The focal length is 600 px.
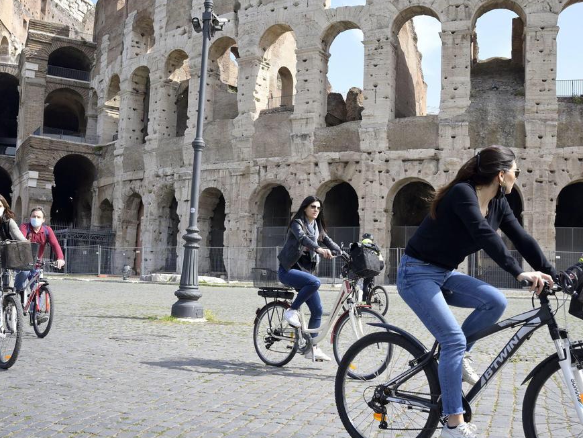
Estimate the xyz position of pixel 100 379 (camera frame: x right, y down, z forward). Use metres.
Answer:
(-1.53, 1.28, 4.81)

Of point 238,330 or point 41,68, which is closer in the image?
point 238,330

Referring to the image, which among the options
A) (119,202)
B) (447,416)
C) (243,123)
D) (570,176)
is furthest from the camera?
(119,202)

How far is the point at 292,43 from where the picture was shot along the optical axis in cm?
2775

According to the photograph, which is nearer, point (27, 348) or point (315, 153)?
point (27, 348)

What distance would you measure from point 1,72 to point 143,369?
34691 mm

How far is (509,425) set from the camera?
369 cm

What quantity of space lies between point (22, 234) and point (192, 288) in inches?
119

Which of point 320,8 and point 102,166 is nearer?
point 320,8

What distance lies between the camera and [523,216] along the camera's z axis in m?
18.4

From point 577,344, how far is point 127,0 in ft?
96.3

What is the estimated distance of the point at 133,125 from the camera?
89.3 feet

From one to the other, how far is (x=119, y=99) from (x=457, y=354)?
29.4 metres

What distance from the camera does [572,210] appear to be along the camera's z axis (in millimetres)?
22642

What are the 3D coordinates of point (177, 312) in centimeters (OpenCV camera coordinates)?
(-169, 139, 891)

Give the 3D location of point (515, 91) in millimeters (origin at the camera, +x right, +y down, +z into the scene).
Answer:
(7290, -4136, 19482)

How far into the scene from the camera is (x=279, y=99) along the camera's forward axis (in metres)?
27.5

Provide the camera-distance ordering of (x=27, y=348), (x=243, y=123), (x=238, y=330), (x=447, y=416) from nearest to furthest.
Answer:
(x=447, y=416) < (x=27, y=348) < (x=238, y=330) < (x=243, y=123)

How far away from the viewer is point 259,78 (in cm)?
2254

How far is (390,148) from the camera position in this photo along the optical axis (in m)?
19.8

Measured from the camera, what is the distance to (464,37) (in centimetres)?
1928

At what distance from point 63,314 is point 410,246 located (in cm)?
787

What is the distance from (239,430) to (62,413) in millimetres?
1177
